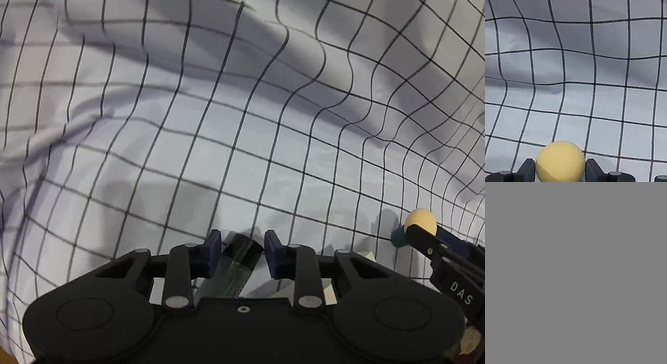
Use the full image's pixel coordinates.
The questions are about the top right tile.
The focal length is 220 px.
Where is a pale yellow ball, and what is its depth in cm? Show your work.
Position in the image: (560, 165)
Edge pixels: (535, 165), (584, 165)
Apparent size = 584 - 535 = 49 px
True size ~ 3.0 cm
Depth = focal length * true size / apparent size = 220 * 3.0 / 49 = 13.5 cm
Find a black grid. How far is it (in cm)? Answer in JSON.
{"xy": [584, 49], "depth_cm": 21.5}
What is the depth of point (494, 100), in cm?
26.1
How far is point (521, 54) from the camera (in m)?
0.229
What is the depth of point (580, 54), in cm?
22.2
